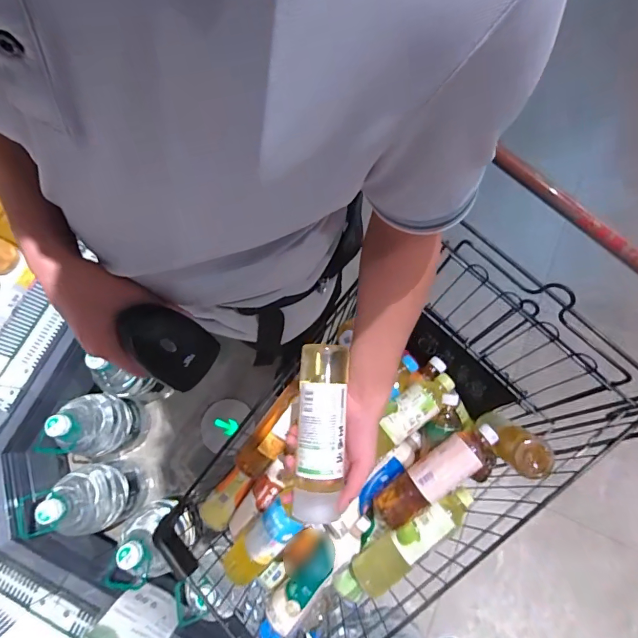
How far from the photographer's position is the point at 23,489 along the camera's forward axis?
1.067 metres

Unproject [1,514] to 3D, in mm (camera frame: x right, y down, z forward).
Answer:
(-776, 479, 992)

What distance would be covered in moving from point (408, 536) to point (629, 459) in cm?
111.4

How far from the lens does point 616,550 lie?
4.131ft

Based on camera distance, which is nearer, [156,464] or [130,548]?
[130,548]

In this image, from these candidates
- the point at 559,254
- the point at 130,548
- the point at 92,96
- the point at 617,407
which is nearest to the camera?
the point at 92,96

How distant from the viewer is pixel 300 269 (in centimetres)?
40.5

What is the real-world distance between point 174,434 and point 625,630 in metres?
1.523

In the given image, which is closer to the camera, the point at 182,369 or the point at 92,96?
the point at 92,96

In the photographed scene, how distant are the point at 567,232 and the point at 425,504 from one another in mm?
1492

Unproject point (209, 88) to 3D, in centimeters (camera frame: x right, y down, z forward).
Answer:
(-4.8, -10.1, 17.3)

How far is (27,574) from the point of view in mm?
957

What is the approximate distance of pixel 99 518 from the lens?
1.115 m

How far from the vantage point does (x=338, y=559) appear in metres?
0.668

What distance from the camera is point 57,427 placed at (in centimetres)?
101.8

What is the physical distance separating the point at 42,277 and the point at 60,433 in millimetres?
856

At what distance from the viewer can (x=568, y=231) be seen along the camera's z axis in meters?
1.664

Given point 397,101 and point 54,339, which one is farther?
point 54,339

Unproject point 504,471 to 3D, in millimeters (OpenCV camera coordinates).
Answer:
(333, 273, 722)

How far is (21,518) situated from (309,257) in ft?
3.721

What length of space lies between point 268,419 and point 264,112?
56.1 centimetres

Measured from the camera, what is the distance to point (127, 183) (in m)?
0.253

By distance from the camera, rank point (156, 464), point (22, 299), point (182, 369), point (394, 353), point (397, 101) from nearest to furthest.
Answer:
point (397, 101)
point (182, 369)
point (394, 353)
point (22, 299)
point (156, 464)
